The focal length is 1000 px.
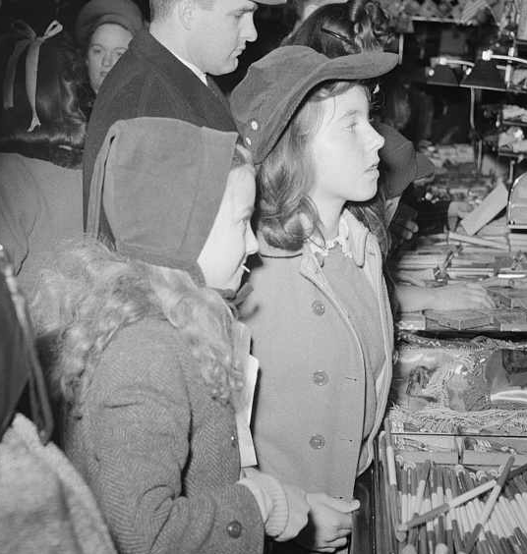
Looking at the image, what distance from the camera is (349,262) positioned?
2.24 metres

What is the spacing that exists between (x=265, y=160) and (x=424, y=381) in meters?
0.92

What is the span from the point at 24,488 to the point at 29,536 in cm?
7

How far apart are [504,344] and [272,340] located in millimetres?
1165

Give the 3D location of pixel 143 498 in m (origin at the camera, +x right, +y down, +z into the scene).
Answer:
(-0.19, 0.36, 1.61)

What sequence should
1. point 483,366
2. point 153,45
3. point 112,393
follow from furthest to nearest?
1. point 483,366
2. point 153,45
3. point 112,393

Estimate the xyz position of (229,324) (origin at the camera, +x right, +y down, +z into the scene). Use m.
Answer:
(-0.06, 0.09, 1.86)

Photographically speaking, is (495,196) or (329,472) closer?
(329,472)

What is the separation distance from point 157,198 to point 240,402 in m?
0.43

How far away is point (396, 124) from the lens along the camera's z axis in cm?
319

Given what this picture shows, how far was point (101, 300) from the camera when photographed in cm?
174

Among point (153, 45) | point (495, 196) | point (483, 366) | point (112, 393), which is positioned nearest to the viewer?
point (112, 393)

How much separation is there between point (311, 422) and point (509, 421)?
694 millimetres

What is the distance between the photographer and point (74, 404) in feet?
5.56

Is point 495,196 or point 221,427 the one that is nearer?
point 221,427

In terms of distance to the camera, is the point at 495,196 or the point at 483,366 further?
the point at 495,196

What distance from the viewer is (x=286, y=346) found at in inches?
83.0

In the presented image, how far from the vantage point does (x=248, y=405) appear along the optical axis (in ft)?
6.58

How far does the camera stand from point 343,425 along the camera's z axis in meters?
2.17

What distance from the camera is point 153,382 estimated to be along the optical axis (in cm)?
168

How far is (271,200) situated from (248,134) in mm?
148

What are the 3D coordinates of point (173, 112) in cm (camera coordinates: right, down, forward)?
(-18, -33, 200)

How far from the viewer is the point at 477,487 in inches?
83.3
